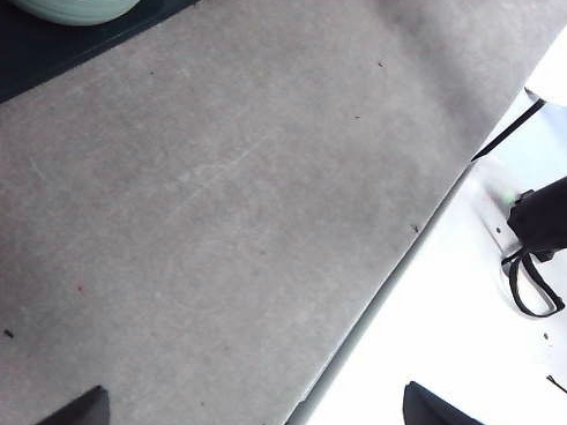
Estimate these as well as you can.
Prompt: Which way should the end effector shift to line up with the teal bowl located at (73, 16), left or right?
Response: Relative to my fingers, the teal bowl is on my left.

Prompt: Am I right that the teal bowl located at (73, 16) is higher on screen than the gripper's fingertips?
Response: Yes.

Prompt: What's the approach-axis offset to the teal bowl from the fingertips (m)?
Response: The forward offset of the teal bowl from the gripper's fingertips along the tool axis is 0.242 m.

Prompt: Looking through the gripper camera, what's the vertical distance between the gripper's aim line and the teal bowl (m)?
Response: In end-effector coordinates, the vertical delta from the gripper's pointing axis to the teal bowl is 0.104 m up.

